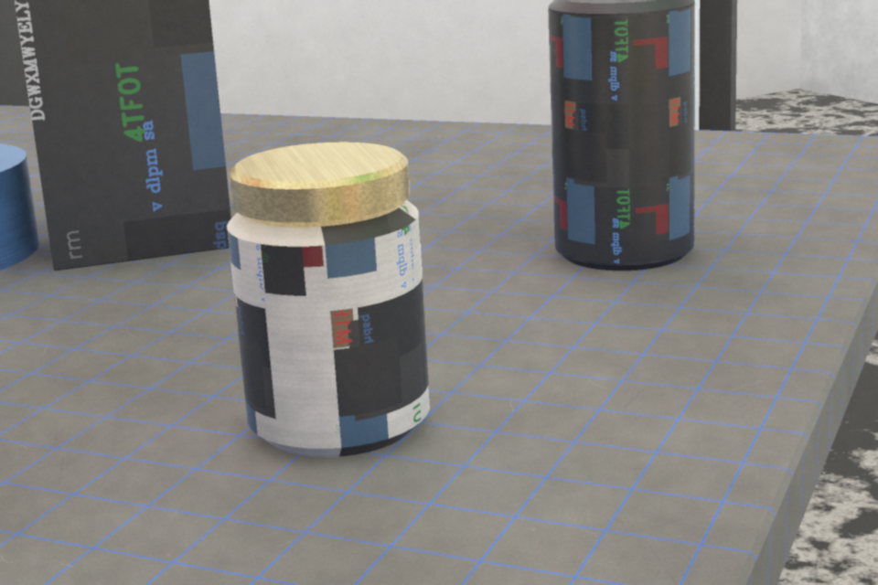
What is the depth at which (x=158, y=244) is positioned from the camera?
71.7cm

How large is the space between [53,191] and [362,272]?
0.289 m

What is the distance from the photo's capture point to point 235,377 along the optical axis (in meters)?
0.558

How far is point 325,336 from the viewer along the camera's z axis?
463mm

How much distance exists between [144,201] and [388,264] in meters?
0.279

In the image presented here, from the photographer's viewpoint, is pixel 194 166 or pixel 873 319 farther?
pixel 194 166

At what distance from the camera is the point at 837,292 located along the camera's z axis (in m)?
0.614

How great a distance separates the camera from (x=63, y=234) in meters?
0.702

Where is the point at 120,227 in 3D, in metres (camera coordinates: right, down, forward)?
(-0.158, -0.032, 0.709)

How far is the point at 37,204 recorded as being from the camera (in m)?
0.838

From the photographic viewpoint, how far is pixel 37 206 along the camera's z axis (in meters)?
0.834

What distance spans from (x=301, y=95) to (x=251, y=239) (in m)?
3.736

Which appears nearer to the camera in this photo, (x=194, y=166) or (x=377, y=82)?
(x=194, y=166)

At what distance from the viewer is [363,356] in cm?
46.7

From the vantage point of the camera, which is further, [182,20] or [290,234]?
[182,20]

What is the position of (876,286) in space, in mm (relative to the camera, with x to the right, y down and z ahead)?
(193, -3, 631)

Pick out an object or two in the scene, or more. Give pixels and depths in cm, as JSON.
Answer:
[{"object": "jar", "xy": [328, 297], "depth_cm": 45.8}]

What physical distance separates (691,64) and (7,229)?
13.52 inches
